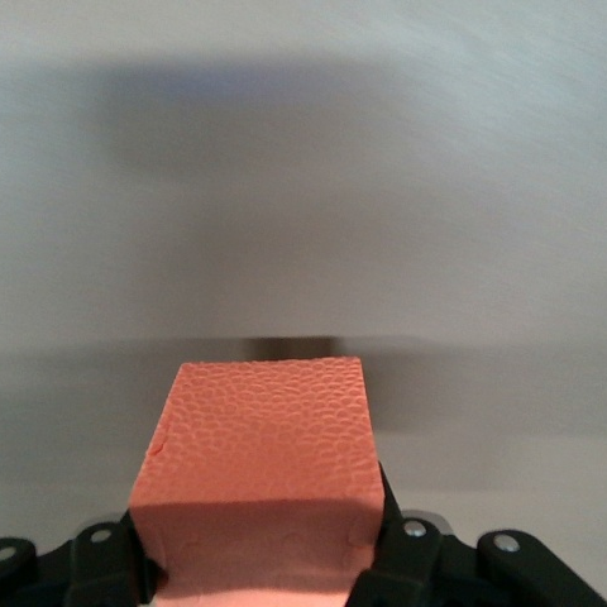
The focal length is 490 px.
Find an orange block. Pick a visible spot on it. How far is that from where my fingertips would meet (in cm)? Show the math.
Where the fingertips would meet: at (270, 483), depth ≈ 16.4 cm
Orange block: at (256, 505), depth ≈ 10.9 cm
Forward = object depth - fingertip depth = 10.9 - 16.4 = -5.5 cm
Right of the fingertips ≈ 0.0 cm
Down from the fingertips ≈ -1.5 cm
Distance = √(forward² + right² + down²) = √((-5.5)² + 0.0² + (-1.5)²) = 5.7 cm
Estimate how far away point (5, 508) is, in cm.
22.3
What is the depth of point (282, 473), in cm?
11.6
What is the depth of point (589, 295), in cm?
16.4
